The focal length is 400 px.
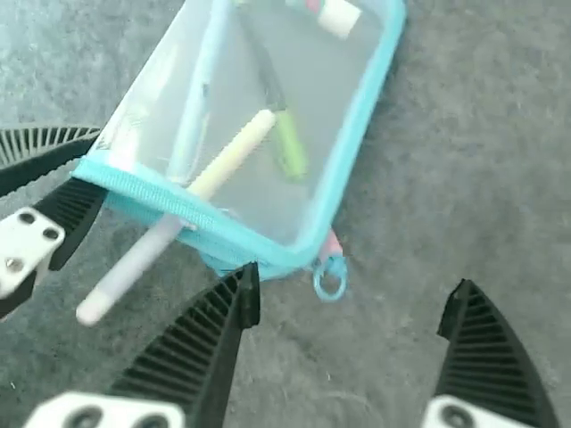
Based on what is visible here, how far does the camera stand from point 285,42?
0.852ft

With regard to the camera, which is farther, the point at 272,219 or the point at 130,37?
the point at 130,37

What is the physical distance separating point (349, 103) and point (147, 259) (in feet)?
0.50

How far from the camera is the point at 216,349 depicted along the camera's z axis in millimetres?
94

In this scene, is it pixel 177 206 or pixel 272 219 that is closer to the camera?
pixel 177 206

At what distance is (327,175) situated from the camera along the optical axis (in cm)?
22.8

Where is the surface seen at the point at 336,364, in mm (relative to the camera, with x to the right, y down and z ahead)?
(30, 105, 283)

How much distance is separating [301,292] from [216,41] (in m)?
0.17

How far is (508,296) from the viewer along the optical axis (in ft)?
0.97

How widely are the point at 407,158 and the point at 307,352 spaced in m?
0.15

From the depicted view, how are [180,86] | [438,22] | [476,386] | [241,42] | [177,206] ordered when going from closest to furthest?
[476,386] → [177,206] → [180,86] → [241,42] → [438,22]

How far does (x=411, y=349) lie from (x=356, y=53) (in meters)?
0.21

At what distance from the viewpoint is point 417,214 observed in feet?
0.94

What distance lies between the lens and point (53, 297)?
0.865 ft

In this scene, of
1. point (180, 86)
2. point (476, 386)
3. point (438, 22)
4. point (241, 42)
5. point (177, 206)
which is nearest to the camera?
point (476, 386)

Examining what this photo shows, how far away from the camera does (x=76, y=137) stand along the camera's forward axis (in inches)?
7.50

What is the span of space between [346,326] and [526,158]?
0.589 feet

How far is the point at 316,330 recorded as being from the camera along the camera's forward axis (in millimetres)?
282

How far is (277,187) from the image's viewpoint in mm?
232

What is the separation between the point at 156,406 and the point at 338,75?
0.761 ft

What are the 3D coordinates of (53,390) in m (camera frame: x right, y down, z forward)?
(-0.158, 0.116, 0.265)

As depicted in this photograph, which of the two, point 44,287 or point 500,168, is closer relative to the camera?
point 44,287

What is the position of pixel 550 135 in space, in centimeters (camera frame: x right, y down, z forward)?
(18.8, -5.8, 29.6)
